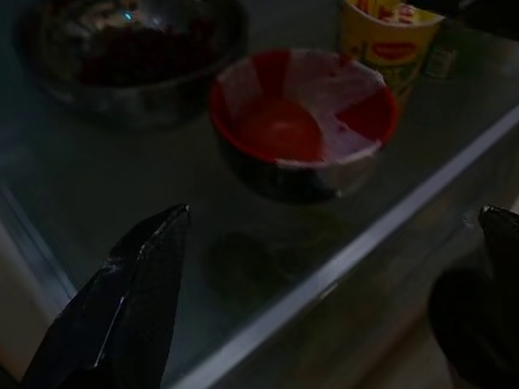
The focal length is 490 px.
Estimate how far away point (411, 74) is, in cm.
38.7
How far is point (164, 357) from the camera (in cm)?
8.8
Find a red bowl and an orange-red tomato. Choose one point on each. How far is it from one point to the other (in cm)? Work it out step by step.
Red bowl: at (344, 94), depth: about 38.8 cm
Orange-red tomato: at (276, 128), depth: about 36.5 cm
Difference across the image: about 6.0 cm
Depth difference = 38.8 - 36.5 = 2.3 cm
Total distance = sqrt(difference across the image^2 + depth difference^2) = sqrt(6.0^2 + 2.3^2) = 6.4 cm
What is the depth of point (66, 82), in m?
0.333
